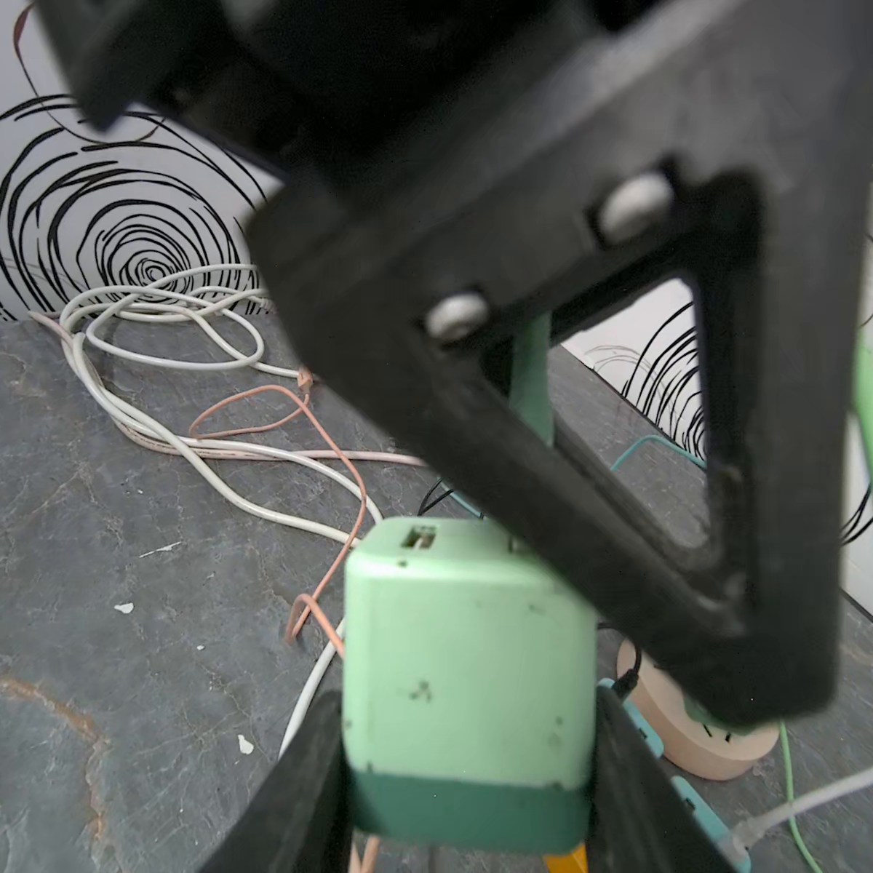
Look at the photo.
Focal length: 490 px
I need the distance from the fingertips to the green adapter at pixel (470, 677). No need to be exact.
25 millimetres
